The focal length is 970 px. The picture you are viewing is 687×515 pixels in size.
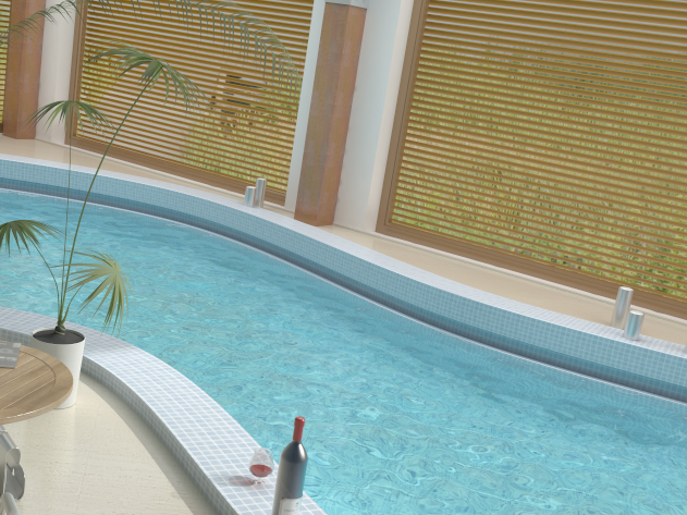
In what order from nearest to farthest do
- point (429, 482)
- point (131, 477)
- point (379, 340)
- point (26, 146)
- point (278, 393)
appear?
1. point (131, 477)
2. point (429, 482)
3. point (278, 393)
4. point (379, 340)
5. point (26, 146)

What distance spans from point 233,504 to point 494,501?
5.55ft

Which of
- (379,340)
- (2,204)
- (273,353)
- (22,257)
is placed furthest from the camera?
(2,204)

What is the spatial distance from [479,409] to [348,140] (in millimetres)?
4436

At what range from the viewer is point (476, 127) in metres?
9.60

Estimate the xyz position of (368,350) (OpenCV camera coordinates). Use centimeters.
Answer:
(18, 67, 694)

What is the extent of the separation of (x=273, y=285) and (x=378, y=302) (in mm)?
910

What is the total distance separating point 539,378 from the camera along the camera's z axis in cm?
693

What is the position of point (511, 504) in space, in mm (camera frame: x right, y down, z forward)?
(838, 1236, 4825)

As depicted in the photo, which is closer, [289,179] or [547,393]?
[547,393]

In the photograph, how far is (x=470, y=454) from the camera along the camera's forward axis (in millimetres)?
5367

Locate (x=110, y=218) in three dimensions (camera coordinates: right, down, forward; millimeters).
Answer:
(-2411, -405, 9930)

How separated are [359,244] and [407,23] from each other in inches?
88.4

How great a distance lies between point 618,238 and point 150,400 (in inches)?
524

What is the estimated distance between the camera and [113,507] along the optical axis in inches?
143

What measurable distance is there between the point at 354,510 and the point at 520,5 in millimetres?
6136

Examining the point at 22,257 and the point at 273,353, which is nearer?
the point at 273,353

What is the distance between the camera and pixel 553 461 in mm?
5467

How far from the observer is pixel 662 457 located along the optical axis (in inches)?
228

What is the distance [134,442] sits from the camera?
422cm

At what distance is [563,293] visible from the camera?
8590mm

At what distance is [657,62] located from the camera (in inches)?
336
